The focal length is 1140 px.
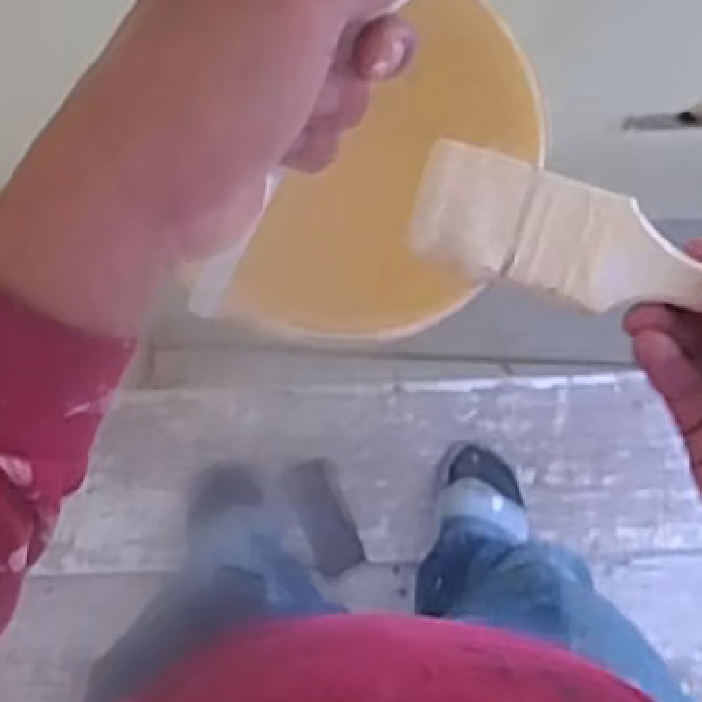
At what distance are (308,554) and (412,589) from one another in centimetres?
12.7

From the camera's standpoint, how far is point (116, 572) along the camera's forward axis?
1.364 m

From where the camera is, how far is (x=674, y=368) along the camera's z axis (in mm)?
462

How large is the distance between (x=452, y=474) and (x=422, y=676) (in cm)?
100.9

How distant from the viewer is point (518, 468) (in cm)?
141.3

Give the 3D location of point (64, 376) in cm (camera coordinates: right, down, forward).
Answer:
(-7.6, 0.7, 29.9)

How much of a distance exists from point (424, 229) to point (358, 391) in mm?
950

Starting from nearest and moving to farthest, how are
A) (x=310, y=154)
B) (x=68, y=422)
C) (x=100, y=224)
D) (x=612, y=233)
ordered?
(x=100, y=224) < (x=68, y=422) < (x=310, y=154) < (x=612, y=233)

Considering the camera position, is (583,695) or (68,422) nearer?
(68,422)

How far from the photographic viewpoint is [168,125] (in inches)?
10.72

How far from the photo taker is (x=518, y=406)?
1.412 m

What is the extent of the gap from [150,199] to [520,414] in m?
1.168

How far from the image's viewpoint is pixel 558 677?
1.331 feet

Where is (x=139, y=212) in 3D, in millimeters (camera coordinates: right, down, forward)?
(-52, -34, 277)

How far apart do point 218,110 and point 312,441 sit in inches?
43.66

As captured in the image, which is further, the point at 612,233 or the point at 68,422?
the point at 612,233

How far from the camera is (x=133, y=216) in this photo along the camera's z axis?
0.907ft

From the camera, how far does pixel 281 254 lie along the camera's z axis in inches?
53.25

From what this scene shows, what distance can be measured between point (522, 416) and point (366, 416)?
18.7cm

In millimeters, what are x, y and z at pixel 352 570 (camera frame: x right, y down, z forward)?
(-1, 251, 1365)

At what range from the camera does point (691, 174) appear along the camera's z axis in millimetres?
2072

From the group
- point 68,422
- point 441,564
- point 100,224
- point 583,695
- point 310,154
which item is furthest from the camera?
point 441,564

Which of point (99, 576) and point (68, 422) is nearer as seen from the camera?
point (68, 422)
